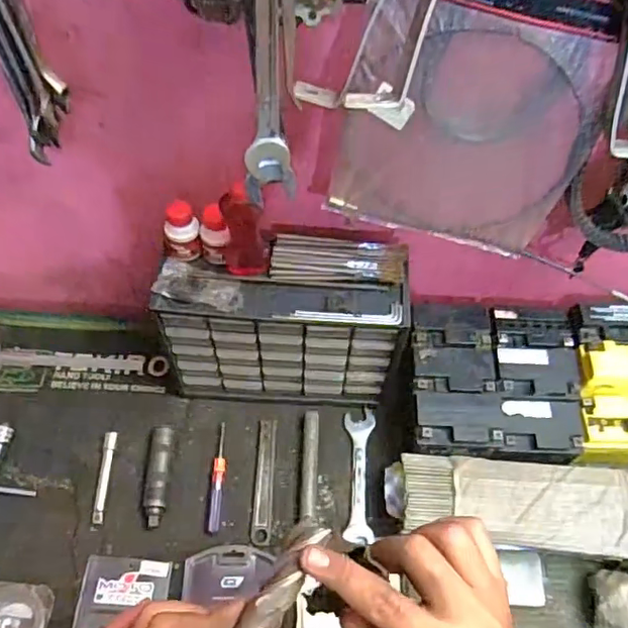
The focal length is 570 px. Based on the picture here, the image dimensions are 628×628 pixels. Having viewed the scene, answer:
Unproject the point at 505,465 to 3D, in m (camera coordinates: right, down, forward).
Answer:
(0.237, 0.190, 0.683)

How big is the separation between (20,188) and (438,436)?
59.2 centimetres

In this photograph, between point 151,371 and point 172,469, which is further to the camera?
point 151,371

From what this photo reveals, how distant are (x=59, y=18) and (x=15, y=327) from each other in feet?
1.577

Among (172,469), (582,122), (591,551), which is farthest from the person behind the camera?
(172,469)

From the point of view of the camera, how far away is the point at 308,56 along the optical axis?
0.548 meters

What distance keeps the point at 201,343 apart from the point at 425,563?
1.549 feet

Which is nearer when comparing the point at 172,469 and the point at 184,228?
the point at 184,228

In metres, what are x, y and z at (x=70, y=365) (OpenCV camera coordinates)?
(-0.354, 0.079, 0.819)

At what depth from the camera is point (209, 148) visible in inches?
27.34

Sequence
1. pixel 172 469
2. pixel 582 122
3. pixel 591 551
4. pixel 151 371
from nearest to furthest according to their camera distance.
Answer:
pixel 582 122 → pixel 591 551 → pixel 172 469 → pixel 151 371

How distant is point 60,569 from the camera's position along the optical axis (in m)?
0.659

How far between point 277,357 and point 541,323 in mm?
371

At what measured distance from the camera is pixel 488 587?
292mm

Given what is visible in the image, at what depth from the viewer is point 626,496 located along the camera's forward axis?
67.3 centimetres

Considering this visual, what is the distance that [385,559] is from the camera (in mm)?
294

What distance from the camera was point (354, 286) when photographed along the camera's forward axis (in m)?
0.669

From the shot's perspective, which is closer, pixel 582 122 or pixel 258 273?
pixel 582 122

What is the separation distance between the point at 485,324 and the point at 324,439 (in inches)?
10.77

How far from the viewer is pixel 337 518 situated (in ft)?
2.325

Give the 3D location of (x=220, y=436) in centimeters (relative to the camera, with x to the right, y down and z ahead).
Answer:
(-12.8, 17.1, 76.3)

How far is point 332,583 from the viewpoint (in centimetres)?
26.5

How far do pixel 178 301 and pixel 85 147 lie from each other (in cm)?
20.0
